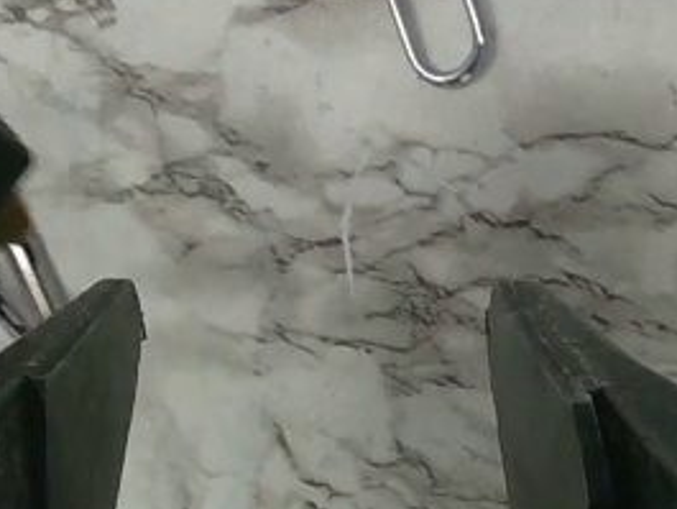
How far into the scene is point column 458, row 39, counting from the camera (centimetres)? Just the number.
=> 25.5
How far into the scene is point column 172, row 80, counting from the camera (centimetres)? Just the number.
=> 30.9
How far into the scene is point column 558, row 75, counting from the camera (centimetres)? Just the number.
=> 24.2
